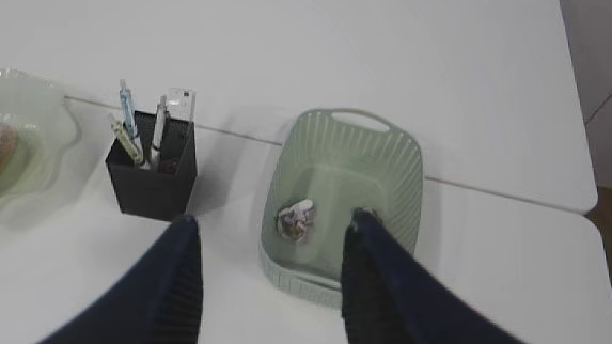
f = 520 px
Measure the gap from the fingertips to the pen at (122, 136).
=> around 43.9 cm
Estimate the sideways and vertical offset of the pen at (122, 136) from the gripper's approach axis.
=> left: 14.3 cm; down: 16.3 cm
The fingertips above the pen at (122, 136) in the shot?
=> no
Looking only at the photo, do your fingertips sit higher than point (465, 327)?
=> yes
